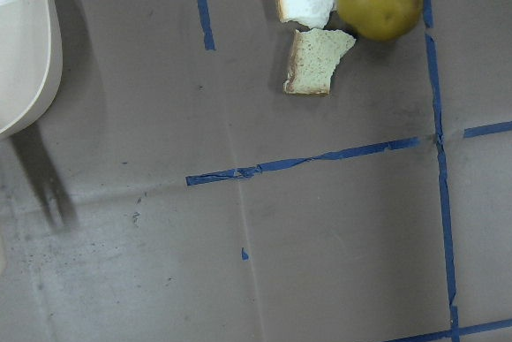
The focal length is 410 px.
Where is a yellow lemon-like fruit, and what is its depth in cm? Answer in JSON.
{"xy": [378, 19], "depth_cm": 39.7}
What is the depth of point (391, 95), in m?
0.454
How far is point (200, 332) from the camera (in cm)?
49.4
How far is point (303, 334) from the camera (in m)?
0.498
